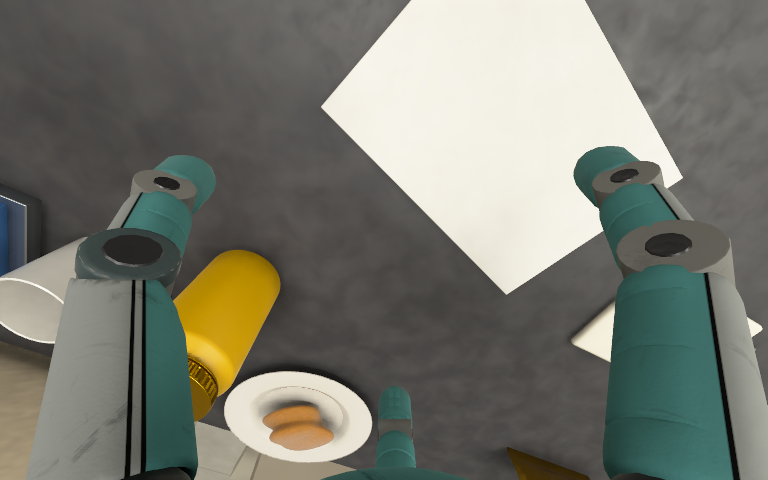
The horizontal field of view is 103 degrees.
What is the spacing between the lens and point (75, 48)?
0.989 ft

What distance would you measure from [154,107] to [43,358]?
481 millimetres

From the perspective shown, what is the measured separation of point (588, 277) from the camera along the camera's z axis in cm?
41.8

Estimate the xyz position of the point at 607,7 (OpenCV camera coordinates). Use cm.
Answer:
(20.5, -21.4, 28.2)

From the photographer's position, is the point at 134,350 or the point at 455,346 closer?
the point at 134,350

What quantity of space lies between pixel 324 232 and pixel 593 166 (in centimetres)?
31.2

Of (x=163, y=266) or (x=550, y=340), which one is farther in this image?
(x=550, y=340)

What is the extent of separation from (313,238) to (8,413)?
478 millimetres

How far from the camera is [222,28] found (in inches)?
11.51

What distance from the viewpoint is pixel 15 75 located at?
31.3 cm

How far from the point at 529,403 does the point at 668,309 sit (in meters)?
0.58

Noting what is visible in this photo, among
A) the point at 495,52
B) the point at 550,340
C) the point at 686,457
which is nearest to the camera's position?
the point at 686,457

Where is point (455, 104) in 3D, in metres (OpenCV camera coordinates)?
(0.074, -0.141, 0.318)

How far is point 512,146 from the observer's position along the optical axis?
33.6cm

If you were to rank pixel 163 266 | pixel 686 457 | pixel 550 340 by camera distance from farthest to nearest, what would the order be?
pixel 550 340
pixel 163 266
pixel 686 457

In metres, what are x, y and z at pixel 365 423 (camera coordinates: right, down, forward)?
(-0.033, 0.327, 0.545)

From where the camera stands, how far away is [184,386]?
0.216ft

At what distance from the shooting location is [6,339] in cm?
48.4

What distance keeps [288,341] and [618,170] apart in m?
0.47

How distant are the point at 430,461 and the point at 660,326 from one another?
717 mm

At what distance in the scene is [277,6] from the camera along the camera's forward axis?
0.28 meters

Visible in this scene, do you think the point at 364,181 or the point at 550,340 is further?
the point at 550,340

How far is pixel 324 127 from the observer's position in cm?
33.3
